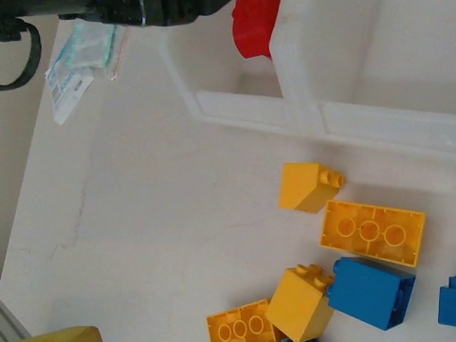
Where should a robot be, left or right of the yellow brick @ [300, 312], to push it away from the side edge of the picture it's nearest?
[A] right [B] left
A
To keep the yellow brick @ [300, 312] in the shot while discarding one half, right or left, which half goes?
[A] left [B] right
A
